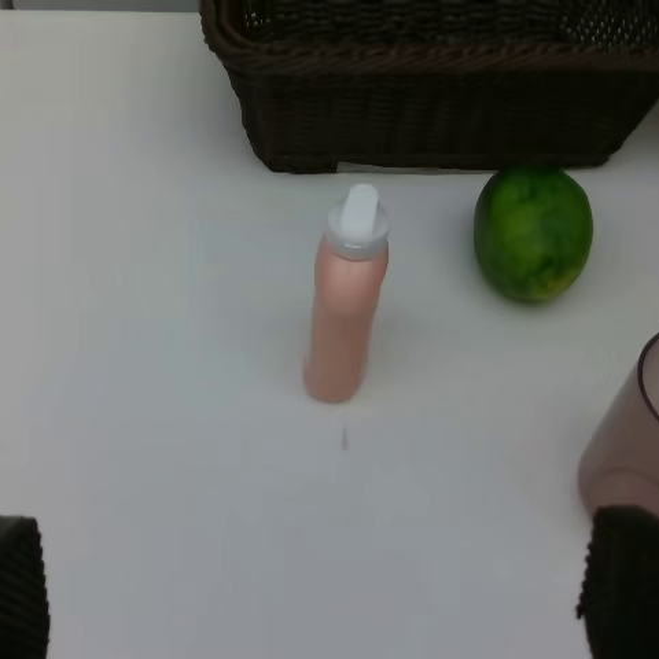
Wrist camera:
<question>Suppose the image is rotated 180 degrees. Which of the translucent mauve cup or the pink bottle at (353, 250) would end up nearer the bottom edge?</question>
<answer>the pink bottle</answer>
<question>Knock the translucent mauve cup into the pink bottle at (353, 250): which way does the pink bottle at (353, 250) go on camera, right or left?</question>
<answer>left</answer>
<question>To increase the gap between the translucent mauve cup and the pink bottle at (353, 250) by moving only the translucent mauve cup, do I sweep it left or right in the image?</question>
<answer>right</answer>
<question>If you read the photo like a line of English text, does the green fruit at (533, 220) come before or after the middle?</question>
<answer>after</answer>
